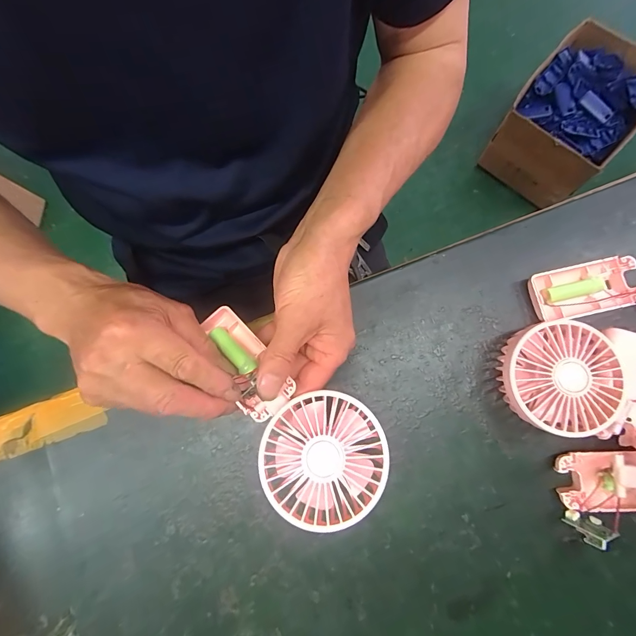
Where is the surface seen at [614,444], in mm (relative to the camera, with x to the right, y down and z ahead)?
(254, 107, 283)

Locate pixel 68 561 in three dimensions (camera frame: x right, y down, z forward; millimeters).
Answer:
(-206, 202, 303)

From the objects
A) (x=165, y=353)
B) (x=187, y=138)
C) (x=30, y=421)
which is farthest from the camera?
(x=30, y=421)

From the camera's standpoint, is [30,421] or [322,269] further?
[30,421]

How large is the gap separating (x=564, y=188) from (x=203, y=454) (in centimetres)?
104.3

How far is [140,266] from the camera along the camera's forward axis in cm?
41.5

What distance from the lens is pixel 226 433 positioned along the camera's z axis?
0.310m

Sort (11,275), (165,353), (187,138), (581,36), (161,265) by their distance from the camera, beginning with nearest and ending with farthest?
(165,353) → (11,275) → (187,138) → (161,265) → (581,36)

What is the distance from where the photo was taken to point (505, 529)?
28.3 centimetres

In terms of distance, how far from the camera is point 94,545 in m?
0.303

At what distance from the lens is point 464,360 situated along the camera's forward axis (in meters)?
0.303

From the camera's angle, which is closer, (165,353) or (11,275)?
(165,353)

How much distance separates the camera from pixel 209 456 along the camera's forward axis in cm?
30.9

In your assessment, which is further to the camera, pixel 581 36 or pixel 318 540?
pixel 581 36

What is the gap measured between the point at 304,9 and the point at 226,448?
341mm

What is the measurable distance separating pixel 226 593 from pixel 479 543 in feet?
0.694

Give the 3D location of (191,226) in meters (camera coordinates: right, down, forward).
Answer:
(-0.128, -0.094, 0.352)

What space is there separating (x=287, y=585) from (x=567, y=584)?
228 mm

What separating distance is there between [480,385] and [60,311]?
34.3cm

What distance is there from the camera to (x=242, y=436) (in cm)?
30.9

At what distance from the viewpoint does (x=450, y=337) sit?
307mm

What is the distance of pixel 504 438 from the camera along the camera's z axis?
29.4 cm

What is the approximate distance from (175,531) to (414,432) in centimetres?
22.0
